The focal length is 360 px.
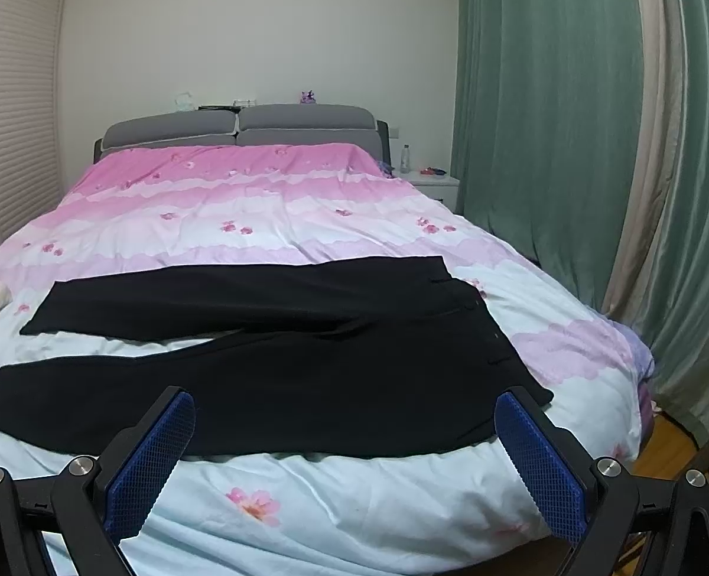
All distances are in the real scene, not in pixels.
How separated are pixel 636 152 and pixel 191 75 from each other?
2.550 meters

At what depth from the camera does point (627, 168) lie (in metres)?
1.168

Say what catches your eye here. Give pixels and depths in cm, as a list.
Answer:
- white nightstand (433, 182): 243.5 cm

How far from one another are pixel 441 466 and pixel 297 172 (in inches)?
54.08

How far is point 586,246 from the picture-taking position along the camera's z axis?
1458 mm

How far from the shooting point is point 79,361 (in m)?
0.473

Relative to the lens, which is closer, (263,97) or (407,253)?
(407,253)

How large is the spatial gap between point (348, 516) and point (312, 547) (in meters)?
0.054

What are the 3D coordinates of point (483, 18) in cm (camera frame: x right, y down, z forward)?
(83.9, -170.0, 172.6)

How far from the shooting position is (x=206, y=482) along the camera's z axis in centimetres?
32.2

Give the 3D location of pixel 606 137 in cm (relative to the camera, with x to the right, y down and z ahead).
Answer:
(113.6, -66.1, 123.2)

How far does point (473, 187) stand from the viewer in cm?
221.1

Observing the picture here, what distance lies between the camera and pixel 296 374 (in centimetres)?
52.4

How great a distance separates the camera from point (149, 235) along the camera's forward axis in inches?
34.08

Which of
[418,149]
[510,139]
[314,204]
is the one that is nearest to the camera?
[314,204]

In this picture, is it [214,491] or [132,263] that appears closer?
[214,491]

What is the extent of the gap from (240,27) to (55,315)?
2213mm

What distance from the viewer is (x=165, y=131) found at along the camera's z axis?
1.818 m
